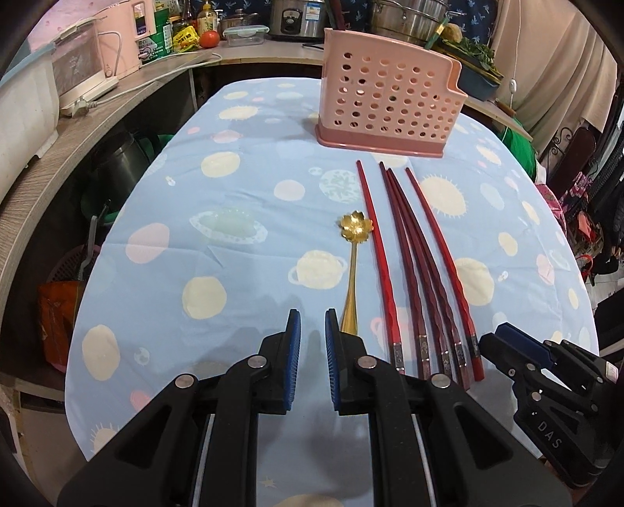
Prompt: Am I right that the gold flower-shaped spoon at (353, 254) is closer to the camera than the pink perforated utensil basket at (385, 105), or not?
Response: Yes.

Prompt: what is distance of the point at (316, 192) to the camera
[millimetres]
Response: About 227 millimetres.

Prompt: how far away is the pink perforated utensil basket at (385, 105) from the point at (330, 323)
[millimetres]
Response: Estimated: 244 millimetres.

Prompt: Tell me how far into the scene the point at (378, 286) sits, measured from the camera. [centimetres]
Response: Looks like 17.9 centimetres.

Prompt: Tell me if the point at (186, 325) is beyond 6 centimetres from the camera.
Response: Yes.

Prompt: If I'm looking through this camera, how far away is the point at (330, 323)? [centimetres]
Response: The camera is 10.8 centimetres from the point at (330, 323).

